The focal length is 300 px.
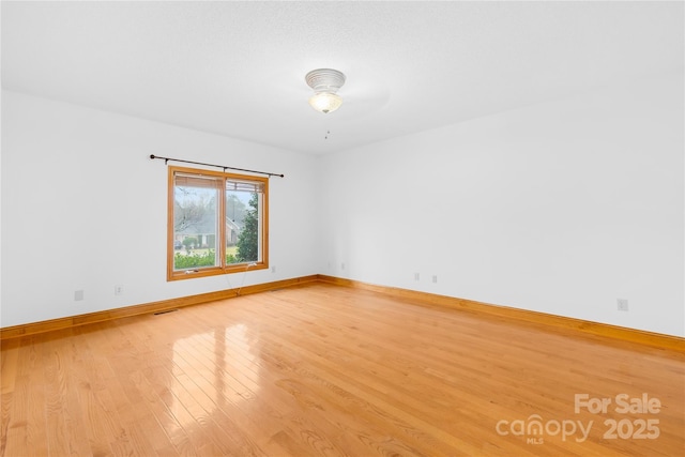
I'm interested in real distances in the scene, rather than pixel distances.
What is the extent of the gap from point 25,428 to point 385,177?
4.82 m

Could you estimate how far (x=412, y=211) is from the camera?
15.8 feet

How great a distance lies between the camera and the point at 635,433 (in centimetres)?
169

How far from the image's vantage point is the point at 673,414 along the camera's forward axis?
6.07 ft

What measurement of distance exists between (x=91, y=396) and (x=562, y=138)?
16.5 ft

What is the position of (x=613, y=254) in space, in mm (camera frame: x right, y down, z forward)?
(2881, 273, 3139)

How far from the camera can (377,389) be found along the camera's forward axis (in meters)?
2.13

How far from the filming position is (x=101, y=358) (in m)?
2.65

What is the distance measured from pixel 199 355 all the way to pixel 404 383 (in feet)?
6.01

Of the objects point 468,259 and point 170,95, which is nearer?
point 170,95

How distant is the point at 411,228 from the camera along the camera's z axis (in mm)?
4824

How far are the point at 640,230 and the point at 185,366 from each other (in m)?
4.53

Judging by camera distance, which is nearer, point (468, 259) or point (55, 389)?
point (55, 389)

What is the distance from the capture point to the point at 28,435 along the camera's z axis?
168 centimetres

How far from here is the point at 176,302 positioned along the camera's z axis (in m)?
4.30

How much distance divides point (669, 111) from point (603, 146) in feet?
1.78

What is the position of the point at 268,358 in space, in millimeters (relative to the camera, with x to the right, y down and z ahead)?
(-665, 1158, 2645)

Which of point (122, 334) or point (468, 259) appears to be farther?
point (468, 259)

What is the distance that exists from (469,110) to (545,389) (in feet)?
10.4

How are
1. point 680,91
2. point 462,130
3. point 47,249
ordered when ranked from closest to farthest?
point 680,91 → point 47,249 → point 462,130

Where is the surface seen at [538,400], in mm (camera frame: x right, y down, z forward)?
(1323, 1161, 1991)

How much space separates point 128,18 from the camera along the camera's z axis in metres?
2.08

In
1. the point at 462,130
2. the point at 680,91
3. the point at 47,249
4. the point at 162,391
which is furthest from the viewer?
the point at 462,130
